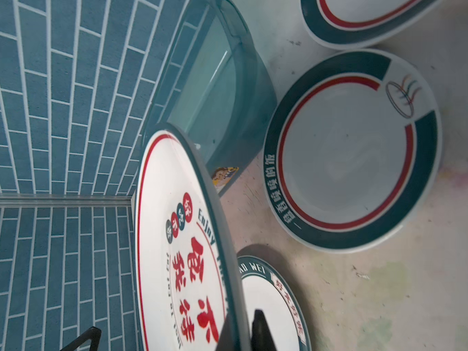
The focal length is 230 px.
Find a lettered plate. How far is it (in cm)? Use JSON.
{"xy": [351, 155], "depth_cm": 23.0}
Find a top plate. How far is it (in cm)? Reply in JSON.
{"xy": [356, 9], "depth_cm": 22.4}
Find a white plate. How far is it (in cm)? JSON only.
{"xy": [267, 293], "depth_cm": 31.1}
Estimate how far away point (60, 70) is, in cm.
48.7
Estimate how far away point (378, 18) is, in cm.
20.7
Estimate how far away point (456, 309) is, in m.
0.165
